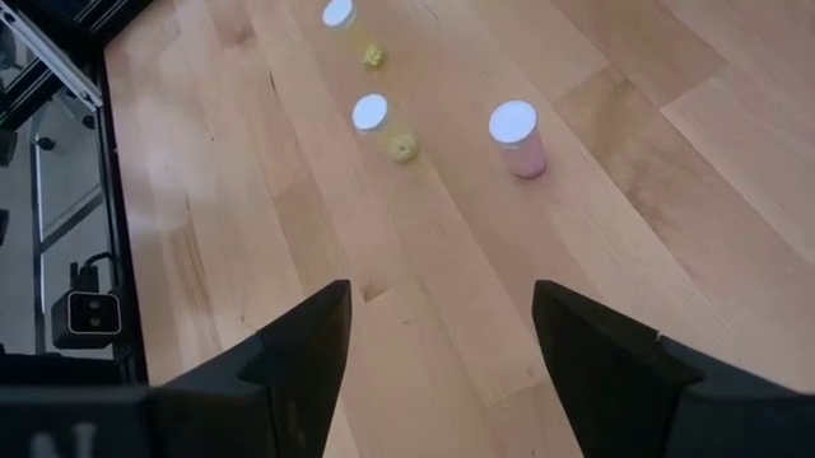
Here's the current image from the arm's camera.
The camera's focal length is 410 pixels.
Q: Exchanging the pink bottle at (513, 120) with the yellowish bottle at (375, 122), does the yellowish bottle at (375, 122) travel toward the image's right or left side?
a) left
b) right
A: b
Q: Imagine looking back at the camera from the far side of the scene. Would the yellowish bottle at (375, 122) be on your left or right compared to the pink bottle at (513, 120)?
a) left
b) right
A: b
